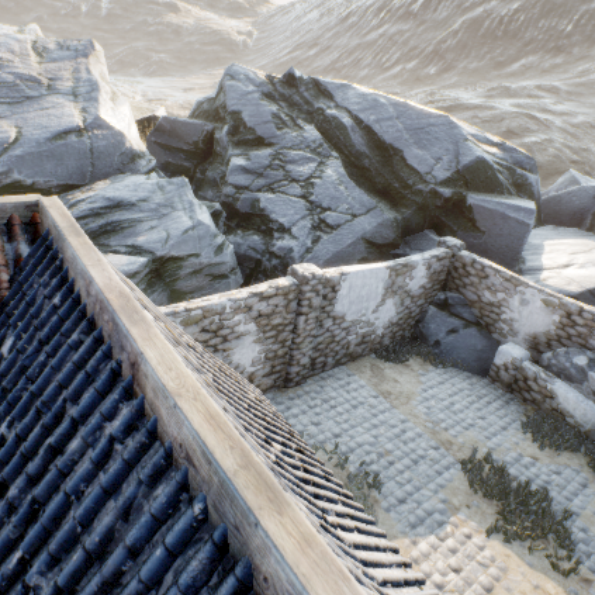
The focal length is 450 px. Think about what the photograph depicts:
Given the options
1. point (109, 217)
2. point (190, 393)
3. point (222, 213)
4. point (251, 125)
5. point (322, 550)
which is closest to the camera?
point (322, 550)

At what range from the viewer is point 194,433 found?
208cm

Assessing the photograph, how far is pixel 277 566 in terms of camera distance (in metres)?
1.63

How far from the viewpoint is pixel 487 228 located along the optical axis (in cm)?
1553

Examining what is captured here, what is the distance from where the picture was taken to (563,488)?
33.2 feet

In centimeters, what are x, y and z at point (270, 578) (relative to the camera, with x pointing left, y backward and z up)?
(9, -167, -98)

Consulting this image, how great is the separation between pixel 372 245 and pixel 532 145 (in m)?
25.9

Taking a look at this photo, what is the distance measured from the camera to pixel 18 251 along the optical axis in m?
4.24

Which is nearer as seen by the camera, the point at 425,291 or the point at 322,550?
the point at 322,550

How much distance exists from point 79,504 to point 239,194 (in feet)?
45.8

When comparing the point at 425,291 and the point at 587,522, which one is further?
the point at 425,291

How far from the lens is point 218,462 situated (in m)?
1.93

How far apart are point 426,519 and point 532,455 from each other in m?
3.69

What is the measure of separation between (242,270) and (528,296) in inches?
347

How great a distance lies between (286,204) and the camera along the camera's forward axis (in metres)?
15.2

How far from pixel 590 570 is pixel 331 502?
22.7ft

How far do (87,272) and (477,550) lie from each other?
8.66m

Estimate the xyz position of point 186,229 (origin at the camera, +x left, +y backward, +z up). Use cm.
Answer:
(319, -1308, 200)

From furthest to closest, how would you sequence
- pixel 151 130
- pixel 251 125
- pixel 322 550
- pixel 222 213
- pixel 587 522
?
pixel 151 130 > pixel 251 125 > pixel 222 213 > pixel 587 522 > pixel 322 550

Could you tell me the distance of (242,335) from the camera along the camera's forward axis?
10.2 meters

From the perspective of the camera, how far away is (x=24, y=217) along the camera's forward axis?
4.37m

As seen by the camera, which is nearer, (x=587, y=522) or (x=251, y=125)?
(x=587, y=522)

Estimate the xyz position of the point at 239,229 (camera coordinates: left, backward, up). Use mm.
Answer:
(1980, -15645, 2403)
